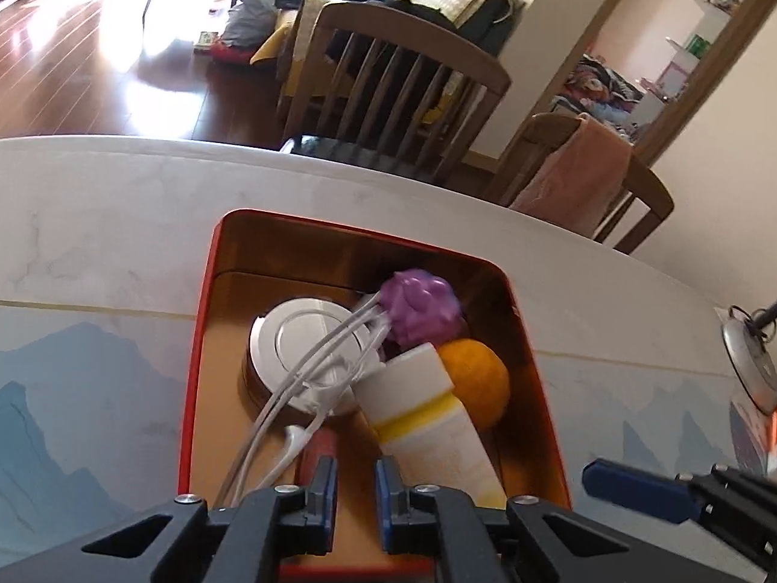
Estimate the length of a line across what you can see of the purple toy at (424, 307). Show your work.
Actual size ~ 4.3 cm
Opposite edges: (387, 316), (458, 299)
Size in pixels = sqrt((458 - 387)**2 + (316 - 299)**2) = 73 px
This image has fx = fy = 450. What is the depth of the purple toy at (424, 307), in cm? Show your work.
Distance from the camera = focal length * actual size / size in pixels = 450 * 4.3 / 73 = 26.5 cm
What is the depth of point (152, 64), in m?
1.767
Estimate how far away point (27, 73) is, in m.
1.456
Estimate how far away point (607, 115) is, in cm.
255.7
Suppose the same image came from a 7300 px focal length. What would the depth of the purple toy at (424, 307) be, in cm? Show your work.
Distance from the camera = focal length * actual size / size in pixels = 7300 * 4.3 / 73 = 430.0 cm
